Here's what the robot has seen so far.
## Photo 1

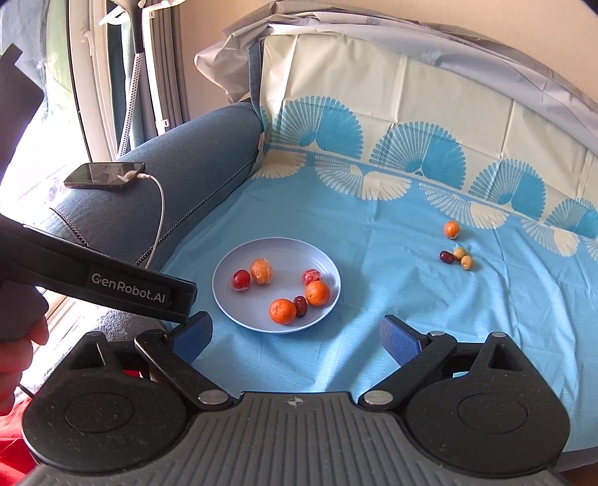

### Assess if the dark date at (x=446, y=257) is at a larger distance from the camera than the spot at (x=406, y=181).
no

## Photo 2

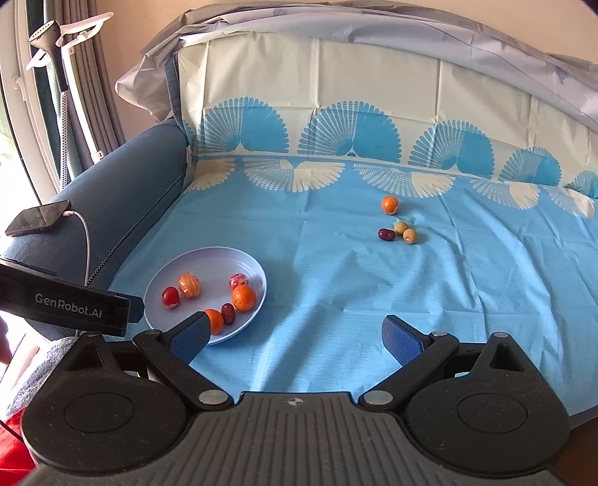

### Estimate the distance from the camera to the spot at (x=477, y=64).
around 19.4 in

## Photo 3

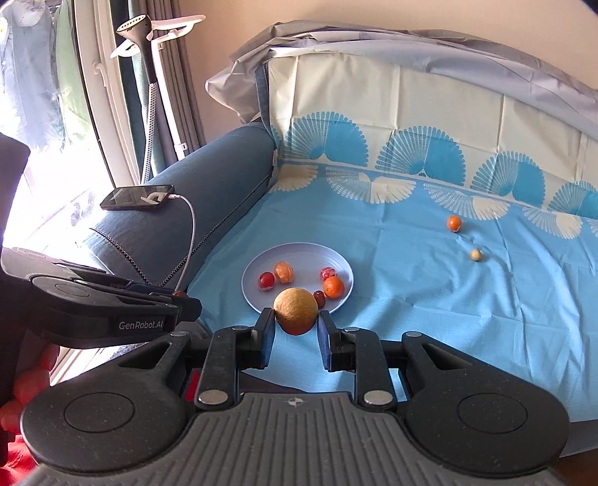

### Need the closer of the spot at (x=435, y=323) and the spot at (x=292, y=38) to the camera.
the spot at (x=435, y=323)

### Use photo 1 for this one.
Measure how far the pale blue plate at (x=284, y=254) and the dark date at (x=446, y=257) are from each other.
around 12.3 in

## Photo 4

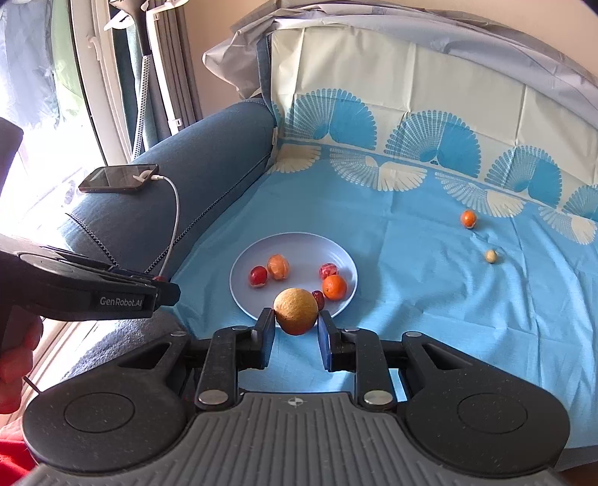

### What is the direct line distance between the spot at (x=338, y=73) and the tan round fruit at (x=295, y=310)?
around 28.3 in

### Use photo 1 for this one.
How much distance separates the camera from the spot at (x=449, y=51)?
around 19.4 in

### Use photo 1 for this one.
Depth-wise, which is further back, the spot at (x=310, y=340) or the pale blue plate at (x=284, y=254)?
the pale blue plate at (x=284, y=254)

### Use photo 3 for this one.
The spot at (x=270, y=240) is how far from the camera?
around 24.2 in

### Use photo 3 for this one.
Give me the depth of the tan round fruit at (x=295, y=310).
around 5.2 in

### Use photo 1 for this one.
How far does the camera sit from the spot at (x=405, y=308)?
around 16.2 in

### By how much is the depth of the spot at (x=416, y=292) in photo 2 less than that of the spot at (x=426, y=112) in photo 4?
8.1 in

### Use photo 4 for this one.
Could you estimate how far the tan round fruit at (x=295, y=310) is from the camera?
around 5.1 in

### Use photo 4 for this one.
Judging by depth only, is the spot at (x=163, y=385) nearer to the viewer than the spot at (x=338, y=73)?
yes

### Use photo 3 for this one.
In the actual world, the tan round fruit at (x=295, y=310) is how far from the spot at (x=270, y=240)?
around 19.3 in

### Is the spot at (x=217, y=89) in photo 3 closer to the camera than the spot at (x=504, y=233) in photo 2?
no

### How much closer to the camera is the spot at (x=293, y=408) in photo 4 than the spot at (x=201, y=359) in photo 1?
11.2 in

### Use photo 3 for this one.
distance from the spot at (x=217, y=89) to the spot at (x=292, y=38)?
around 11.6 in

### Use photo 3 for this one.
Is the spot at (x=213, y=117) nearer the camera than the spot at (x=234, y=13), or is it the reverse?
the spot at (x=234, y=13)

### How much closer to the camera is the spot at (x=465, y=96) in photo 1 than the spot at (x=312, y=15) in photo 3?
6.3 in

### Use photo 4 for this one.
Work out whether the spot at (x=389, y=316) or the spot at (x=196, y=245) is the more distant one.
the spot at (x=196, y=245)

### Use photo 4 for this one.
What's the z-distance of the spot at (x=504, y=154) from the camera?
around 22.5 in

